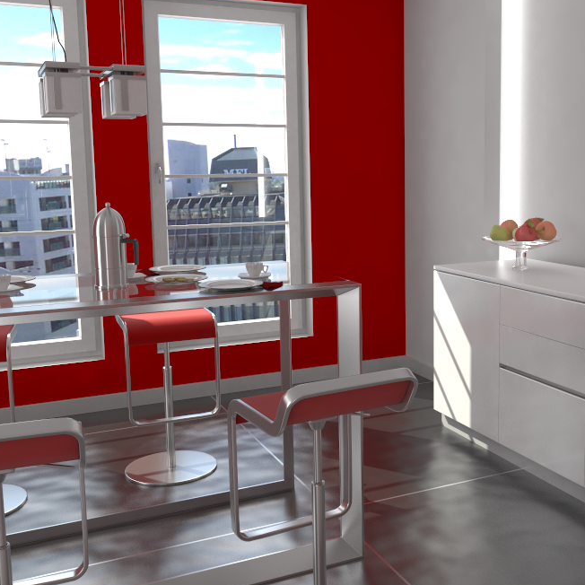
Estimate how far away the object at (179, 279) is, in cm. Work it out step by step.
Opposite edges: (145, 280), (207, 278)
Actual span ≈ 21.9 cm
Apparent span = √((207 − 145)² + (280 − 278)²) = 62 px
Focal length ≈ 800 px
Depth = focal length × actual span / apparent span = 800 × 21.9 / 62 = 282.6 cm
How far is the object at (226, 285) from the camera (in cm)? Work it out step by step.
Opposite edges: (198, 286), (262, 282)
Actual span ≈ 21.6 cm
Apparent span = √((262 − 198)² + (286 − 282)²) = 64 px
Depth = focal length × actual span / apparent span = 800 × 21.6 / 64 = 270.0 cm
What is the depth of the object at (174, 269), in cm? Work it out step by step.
Opposite edges: (150, 269), (205, 267)
Actual span ≈ 21.5 cm
Apparent span = √((205 − 150)² + (269 − 267)²) = 55 px
Depth = focal length × actual span / apparent span = 800 × 21.5 / 55 = 312.7 cm
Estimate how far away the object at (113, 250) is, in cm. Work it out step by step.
Opposite edges: (108, 202), (113, 288)
Actual span ≈ 29.2 cm
Apparent span = √((113 − 108)² + (288 − 202)²) = 86 px
Depth = focal length × actual span / apparent span = 800 × 29.2 / 86 = 271.6 cm
